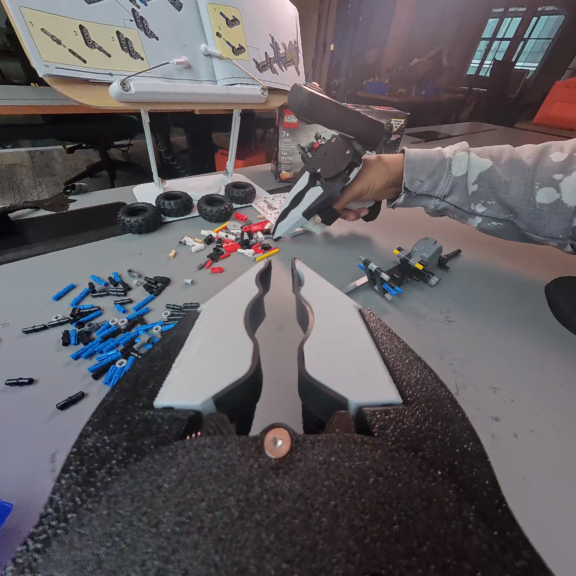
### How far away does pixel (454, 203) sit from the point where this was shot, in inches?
Approximately 12 in.

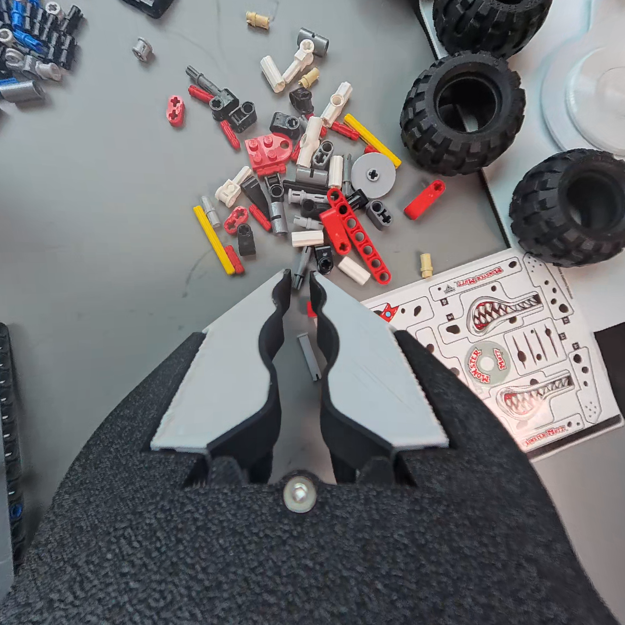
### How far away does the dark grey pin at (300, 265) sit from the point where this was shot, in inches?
Approximately 6 in.

